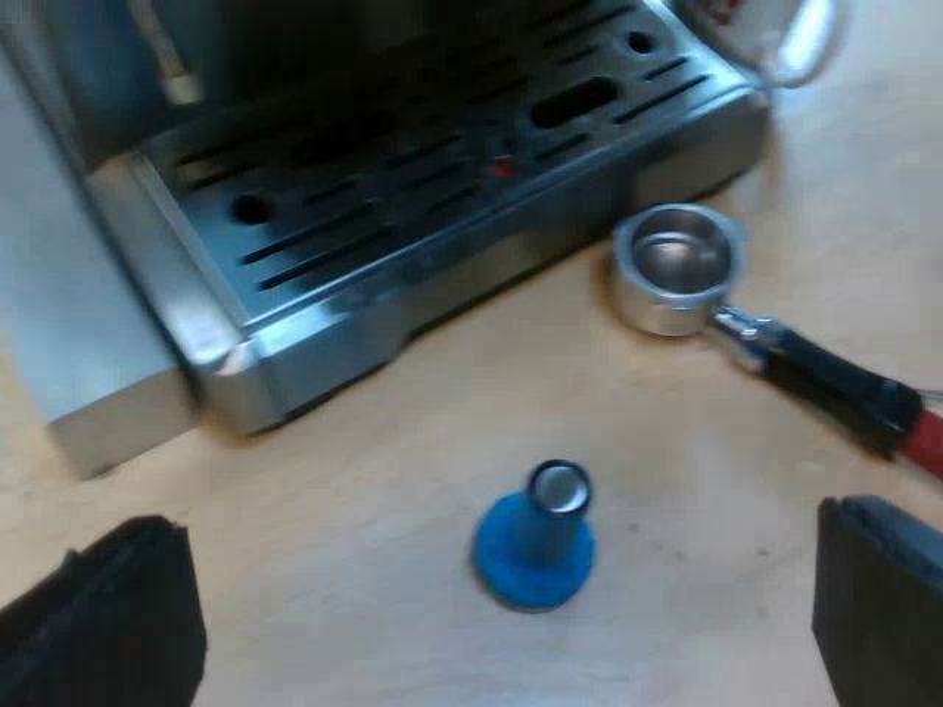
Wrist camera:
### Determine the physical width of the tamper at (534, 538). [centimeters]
about 5.0 centimeters

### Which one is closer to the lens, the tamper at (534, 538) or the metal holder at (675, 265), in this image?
the tamper

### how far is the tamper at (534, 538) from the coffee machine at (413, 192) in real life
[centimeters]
about 16.6 centimeters

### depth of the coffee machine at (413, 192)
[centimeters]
about 40.3 centimeters

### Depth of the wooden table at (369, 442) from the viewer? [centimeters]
about 39.9 centimeters

